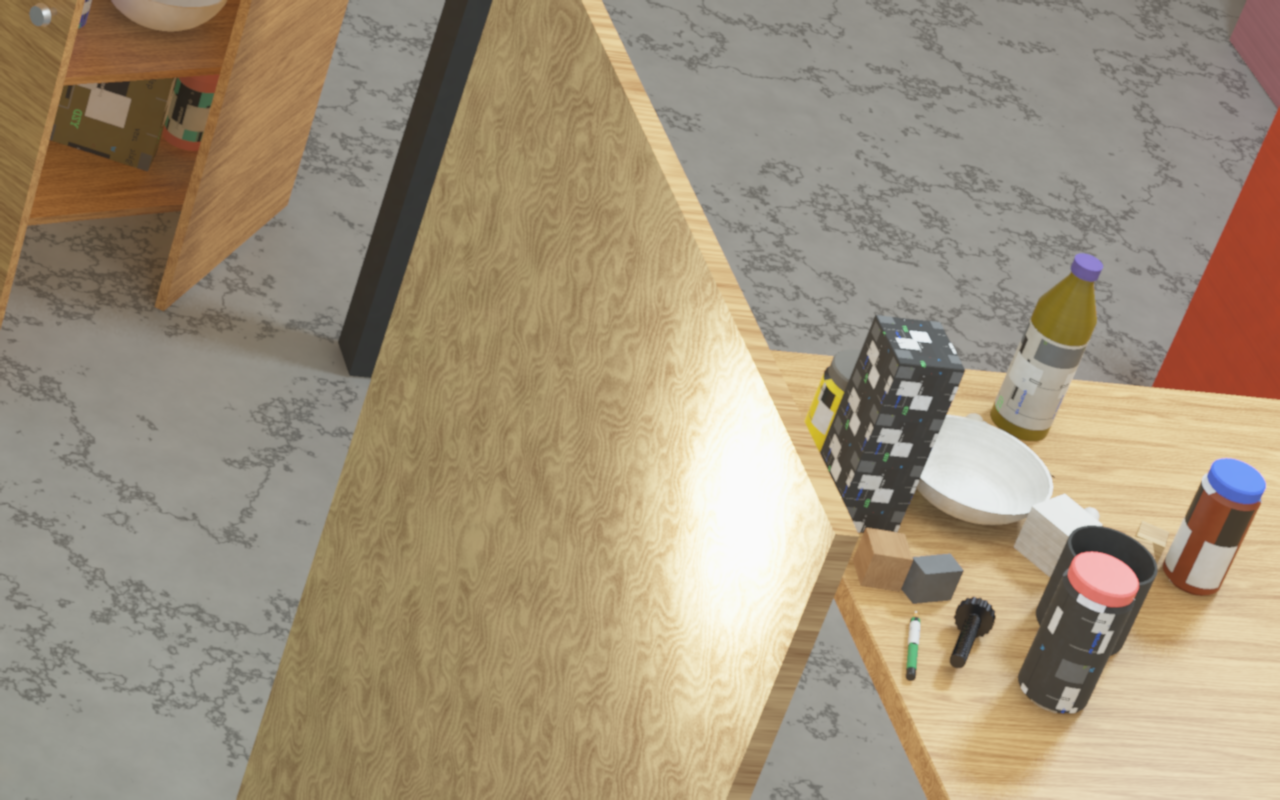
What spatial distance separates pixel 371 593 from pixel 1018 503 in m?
0.646

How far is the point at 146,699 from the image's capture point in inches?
176.89

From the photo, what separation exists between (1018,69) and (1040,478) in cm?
269.3

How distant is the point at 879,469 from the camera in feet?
12.226

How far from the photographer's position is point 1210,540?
3.816m

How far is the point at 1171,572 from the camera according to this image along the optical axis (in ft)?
12.646

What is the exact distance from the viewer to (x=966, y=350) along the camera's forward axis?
18.678 feet

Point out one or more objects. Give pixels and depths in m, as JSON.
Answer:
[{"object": "box", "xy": [890, 418], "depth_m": 3.691}, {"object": "jar", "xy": [1214, 527], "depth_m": 3.809}]

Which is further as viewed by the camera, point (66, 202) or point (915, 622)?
point (66, 202)

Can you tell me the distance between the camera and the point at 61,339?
5028 mm

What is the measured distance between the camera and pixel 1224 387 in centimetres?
550.1

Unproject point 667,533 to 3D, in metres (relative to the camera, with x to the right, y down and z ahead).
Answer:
(0.022, 0.108, 3.170)

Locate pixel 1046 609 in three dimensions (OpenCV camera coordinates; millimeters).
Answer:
(387, 200, 3723)

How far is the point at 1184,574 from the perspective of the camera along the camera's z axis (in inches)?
151.34

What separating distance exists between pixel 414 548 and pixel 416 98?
1366mm

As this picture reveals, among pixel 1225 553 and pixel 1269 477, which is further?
pixel 1269 477

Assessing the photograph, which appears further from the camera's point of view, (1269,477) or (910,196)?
(910,196)

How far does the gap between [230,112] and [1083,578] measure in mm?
1816
